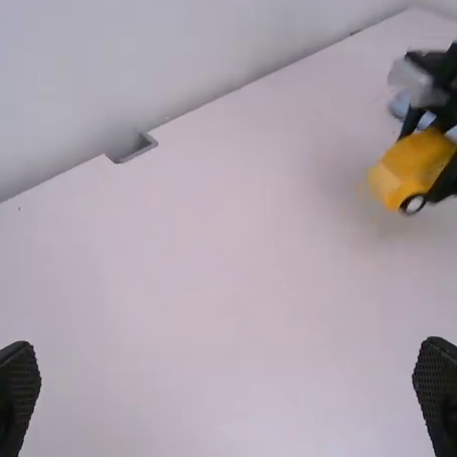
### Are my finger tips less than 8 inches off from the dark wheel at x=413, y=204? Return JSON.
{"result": false}

